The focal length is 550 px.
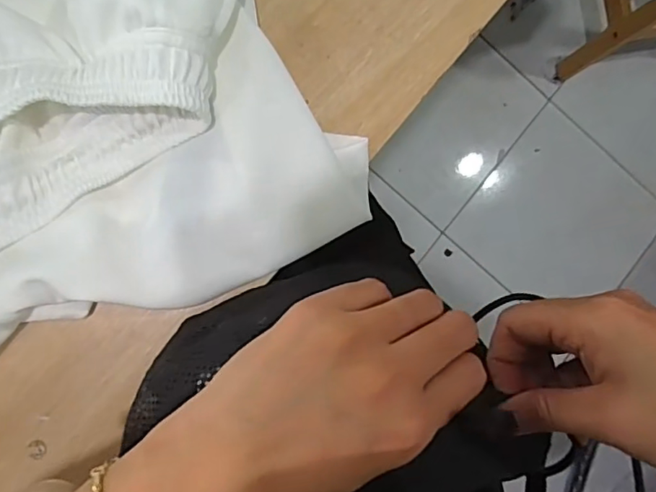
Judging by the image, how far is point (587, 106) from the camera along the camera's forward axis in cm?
125.0

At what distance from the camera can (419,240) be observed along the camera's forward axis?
3.861 feet

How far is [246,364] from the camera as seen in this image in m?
0.224

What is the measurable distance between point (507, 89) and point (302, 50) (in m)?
0.977

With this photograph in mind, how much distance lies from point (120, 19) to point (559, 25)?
1.193m

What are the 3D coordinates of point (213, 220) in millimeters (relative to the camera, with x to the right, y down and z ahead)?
(-70, -16, 328)

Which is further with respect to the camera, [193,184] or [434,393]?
[193,184]

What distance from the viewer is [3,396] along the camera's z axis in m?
0.335

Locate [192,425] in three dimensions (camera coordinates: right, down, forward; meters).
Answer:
(-0.055, 0.071, 0.217)

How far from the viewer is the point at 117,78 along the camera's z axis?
29.5 centimetres

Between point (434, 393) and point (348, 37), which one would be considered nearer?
point (434, 393)

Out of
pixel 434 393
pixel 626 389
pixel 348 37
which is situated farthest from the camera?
pixel 348 37

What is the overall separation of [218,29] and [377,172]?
89.1 cm

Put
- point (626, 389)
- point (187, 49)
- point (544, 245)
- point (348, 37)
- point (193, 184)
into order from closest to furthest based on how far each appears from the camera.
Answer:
point (626, 389), point (187, 49), point (193, 184), point (348, 37), point (544, 245)

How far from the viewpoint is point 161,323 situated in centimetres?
35.2

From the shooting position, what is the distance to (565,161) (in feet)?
4.163

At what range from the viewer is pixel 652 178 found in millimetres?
1285

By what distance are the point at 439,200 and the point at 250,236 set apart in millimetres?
934

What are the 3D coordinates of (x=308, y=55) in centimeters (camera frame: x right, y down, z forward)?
(-1.4, -13.1, 36.7)

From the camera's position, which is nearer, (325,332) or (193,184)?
(325,332)

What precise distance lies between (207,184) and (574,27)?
119.9cm

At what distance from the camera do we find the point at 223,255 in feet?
1.092

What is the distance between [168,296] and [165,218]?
0.046 m
